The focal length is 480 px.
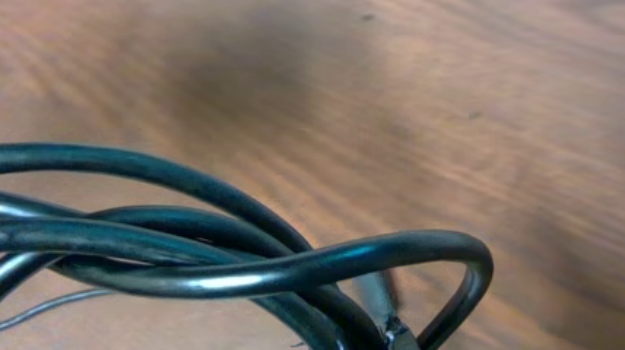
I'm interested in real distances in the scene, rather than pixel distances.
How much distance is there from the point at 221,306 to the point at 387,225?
10.8 centimetres

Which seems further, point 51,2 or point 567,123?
point 51,2

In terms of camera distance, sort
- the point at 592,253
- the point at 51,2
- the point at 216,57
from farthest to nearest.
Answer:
1. the point at 51,2
2. the point at 216,57
3. the point at 592,253

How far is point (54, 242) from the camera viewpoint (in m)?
0.08

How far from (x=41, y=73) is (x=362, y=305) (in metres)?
0.33

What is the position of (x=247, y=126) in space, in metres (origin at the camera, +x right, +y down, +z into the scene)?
(-0.044, -0.034, 0.337)

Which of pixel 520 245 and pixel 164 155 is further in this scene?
pixel 164 155

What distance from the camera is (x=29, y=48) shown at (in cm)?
43.2

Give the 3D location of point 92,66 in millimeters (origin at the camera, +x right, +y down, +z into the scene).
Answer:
(-178, -88, 403)

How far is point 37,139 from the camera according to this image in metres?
0.38

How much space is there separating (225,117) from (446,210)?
0.17m

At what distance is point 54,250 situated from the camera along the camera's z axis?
84 mm

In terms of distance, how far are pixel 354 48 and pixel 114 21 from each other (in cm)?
21.7

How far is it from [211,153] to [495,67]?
0.20m

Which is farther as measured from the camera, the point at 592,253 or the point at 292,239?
the point at 592,253

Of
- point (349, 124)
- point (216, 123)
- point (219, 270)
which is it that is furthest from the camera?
point (216, 123)

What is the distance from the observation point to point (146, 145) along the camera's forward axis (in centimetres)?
34.8

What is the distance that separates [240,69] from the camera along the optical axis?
14.45 inches

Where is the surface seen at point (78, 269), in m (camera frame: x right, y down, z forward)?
(-0.042, 0.017, 0.087)

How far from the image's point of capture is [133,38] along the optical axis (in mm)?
411

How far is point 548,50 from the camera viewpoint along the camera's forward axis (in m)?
0.32

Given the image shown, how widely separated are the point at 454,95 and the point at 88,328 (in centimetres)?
27.2

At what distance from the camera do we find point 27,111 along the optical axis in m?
0.39
